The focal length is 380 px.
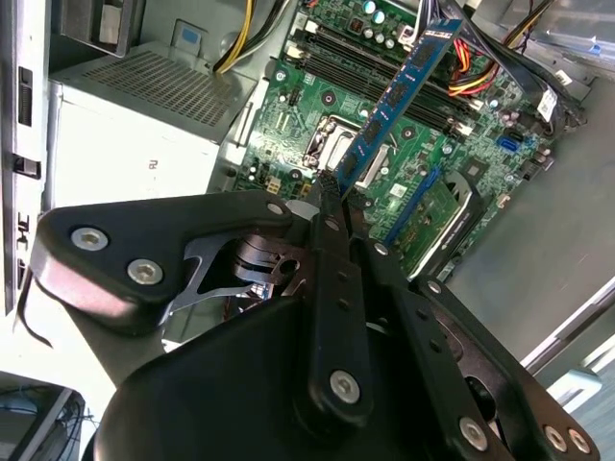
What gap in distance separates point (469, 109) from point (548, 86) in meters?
0.064

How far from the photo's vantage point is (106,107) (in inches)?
7.09

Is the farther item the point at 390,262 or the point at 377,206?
the point at 377,206

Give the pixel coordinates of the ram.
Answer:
(394, 95)

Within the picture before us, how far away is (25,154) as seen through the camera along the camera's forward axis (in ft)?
0.602

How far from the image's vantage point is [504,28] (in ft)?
0.911

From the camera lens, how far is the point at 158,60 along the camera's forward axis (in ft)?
0.873

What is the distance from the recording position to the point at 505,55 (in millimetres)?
230

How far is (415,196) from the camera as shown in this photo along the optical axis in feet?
1.152

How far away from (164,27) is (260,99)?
91 mm

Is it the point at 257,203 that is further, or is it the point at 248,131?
the point at 248,131

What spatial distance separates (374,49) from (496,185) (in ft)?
0.553

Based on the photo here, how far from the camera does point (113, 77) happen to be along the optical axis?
0.668 ft

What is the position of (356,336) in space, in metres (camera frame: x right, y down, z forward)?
(0.010, 0.022, 0.077)

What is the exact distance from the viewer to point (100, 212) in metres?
0.082

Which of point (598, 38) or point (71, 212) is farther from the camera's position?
point (598, 38)

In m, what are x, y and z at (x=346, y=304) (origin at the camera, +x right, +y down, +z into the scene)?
(0.009, 0.017, 0.085)

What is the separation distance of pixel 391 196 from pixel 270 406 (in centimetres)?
31.6
